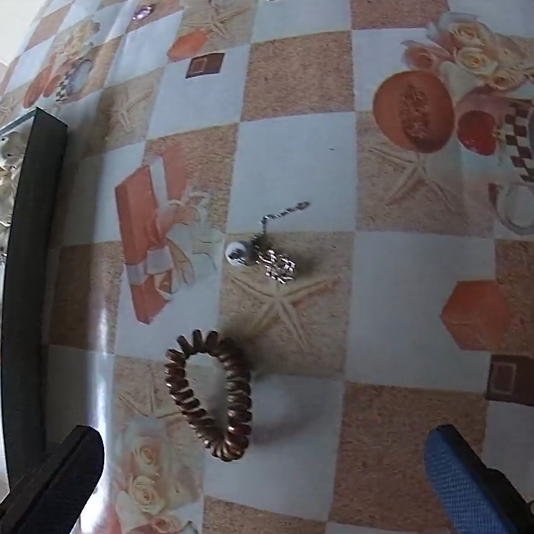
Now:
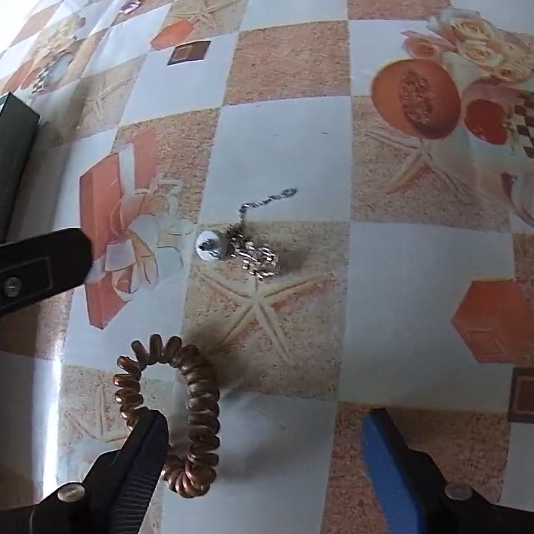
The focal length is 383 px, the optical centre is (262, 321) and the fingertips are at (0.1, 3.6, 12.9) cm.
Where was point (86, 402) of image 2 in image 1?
[137, 387]
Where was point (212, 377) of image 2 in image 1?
[244, 363]
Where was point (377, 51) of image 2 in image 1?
[378, 63]
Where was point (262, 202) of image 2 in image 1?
[280, 214]
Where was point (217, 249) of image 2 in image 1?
[243, 257]
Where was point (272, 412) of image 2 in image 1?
[292, 390]
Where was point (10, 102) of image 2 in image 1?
[39, 117]
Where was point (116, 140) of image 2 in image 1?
[146, 153]
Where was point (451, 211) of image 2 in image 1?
[441, 220]
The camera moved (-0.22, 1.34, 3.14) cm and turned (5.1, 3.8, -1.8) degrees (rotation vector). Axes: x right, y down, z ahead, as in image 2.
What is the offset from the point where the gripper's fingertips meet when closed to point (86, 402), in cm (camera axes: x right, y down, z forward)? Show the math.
Same point in image 1: (137, 387)
Lens distortion: too large to triangulate
Estimated depth ≈ 15.9 cm
Right of the camera ≈ -8.1 cm
Down from the camera ≈ 3.7 cm
Offset = (right, down, depth) − fingertips = (-8.1, 3.7, 15.9) − (0.1, 3.6, 12.9) = (-8.2, 0.1, 3.0) cm
Would closing now pinch that exact spot? no
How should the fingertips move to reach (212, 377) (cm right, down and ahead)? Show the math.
Same point in image 1: (244, 363)
Lens distortion: small
With the camera's turn undone = (244, 363) rotated by (-5.1, -3.8, 1.8) degrees = (216, 397)
Disparity in y = 397 − 377 = 20 px
Pixels from centre = 397 − 321 = 76 px
Depth = (focal length × move down − pixels from centre × move ahead) / disparity = (383 × 1.34 − 76 × 3.14) / 20 = (513.22 − 238.64) / 20 = 274.58 / 20 = 13.7 cm
Right of the camera = (x − centre x) × depth / focal length = (212 − 262) × 13.7 / 383 = -1.8 cm
Down from the camera = (y − centre y) × depth / focal length = (377 − 321) × 13.7 / 383 = 2.0 cm
Offset = (right, down, depth) − fingertips = (-1.8, 2.0, 13.7) − (0.1, 3.6, 12.9) = (-1.9, -1.6, 0.8) cm
Would closing now pinch that exact spot? maybe
